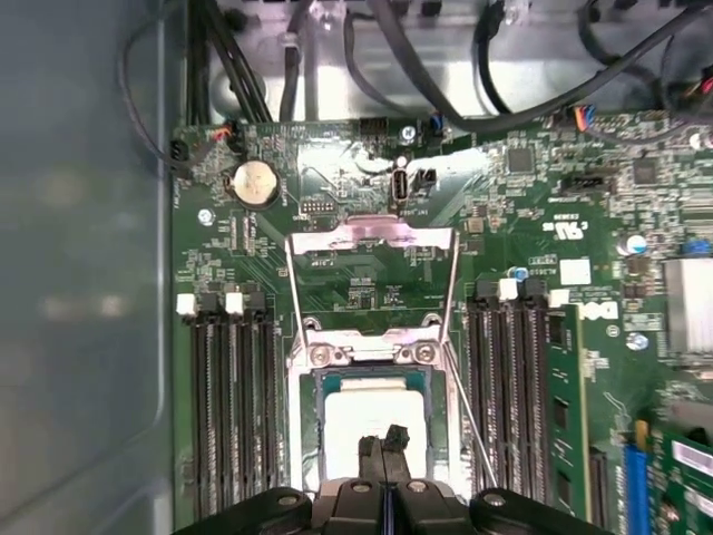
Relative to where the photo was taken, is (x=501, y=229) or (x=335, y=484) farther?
(x=501, y=229)

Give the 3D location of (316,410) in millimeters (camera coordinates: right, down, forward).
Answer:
(-17, 61, 197)

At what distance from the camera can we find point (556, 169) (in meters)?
0.207

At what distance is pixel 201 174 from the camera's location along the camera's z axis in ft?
0.682

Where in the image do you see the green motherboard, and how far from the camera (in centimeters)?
(368,295), 20.4 centimeters

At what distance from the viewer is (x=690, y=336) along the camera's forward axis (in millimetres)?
192

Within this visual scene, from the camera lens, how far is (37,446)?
120mm

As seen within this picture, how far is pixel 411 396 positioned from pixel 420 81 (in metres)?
0.128

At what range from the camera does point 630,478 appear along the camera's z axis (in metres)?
0.194

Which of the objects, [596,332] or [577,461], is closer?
[577,461]

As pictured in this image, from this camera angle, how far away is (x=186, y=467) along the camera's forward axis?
0.198 metres

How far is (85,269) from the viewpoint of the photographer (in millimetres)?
144

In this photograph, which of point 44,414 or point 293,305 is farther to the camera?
point 293,305

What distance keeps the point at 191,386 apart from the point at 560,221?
0.186 m

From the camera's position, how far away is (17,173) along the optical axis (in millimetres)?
115

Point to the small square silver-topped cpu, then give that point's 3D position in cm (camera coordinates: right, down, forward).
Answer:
[354, 416], at (0.0, 6.2, 19.2)

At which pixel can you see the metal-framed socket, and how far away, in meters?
(304, 429), 0.199 meters

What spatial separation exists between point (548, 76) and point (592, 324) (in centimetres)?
12.7

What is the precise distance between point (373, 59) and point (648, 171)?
0.144 meters

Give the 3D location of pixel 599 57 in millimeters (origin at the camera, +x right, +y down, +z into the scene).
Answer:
(111, -98, 197)
